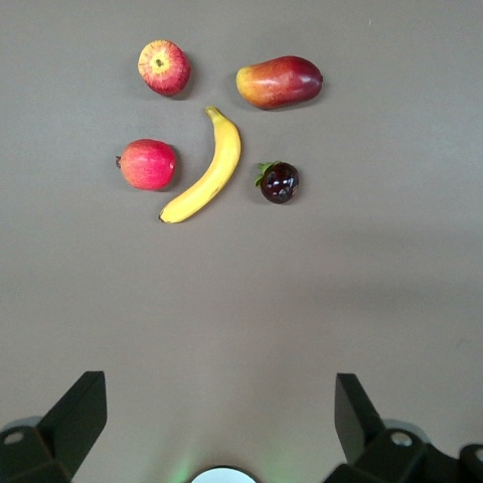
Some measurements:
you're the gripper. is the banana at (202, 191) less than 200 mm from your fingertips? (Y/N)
N
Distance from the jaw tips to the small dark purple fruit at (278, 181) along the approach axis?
41.4 cm
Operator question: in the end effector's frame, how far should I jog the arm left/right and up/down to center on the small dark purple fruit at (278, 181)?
right by 5.8 cm, up by 11.9 cm
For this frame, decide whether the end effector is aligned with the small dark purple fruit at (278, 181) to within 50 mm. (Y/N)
N
